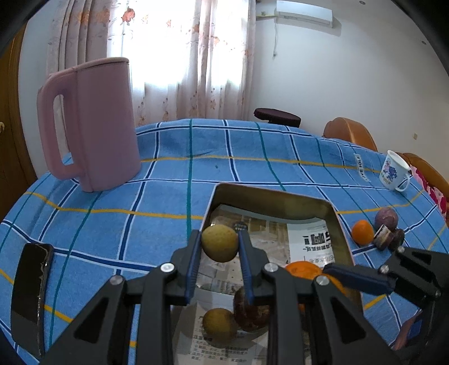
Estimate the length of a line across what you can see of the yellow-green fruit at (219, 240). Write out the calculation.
Actual size ≈ 2.6 cm
Edge pixels: (219, 224), (220, 262)
Size in pixels = √((220 − 219)² + (262 − 224)²) = 38 px
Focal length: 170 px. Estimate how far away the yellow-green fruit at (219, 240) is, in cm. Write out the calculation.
Depth = focal length × actual size / size in pixels = 170 × 2.6 / 38 = 11.6 cm
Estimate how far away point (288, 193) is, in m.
0.191
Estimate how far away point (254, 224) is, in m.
0.207
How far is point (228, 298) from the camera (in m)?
0.132
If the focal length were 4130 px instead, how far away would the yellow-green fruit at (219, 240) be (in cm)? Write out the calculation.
Depth = focal length × actual size / size in pixels = 4130 × 2.6 / 38 = 282.6 cm
